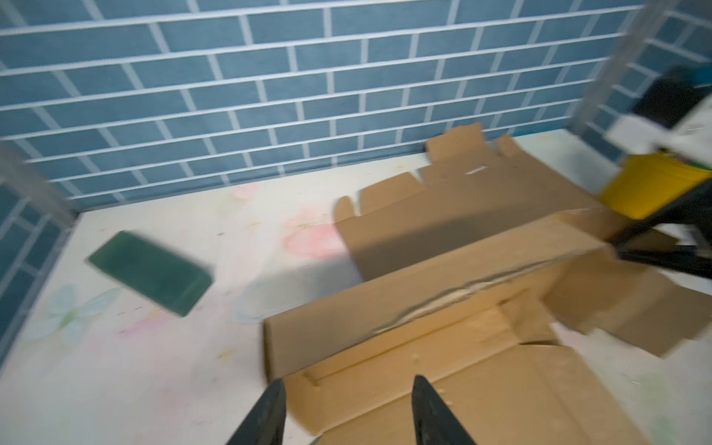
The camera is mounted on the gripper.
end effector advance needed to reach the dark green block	25 cm
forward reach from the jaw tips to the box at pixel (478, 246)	13 cm
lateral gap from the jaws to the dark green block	26 cm left
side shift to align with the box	12 cm right
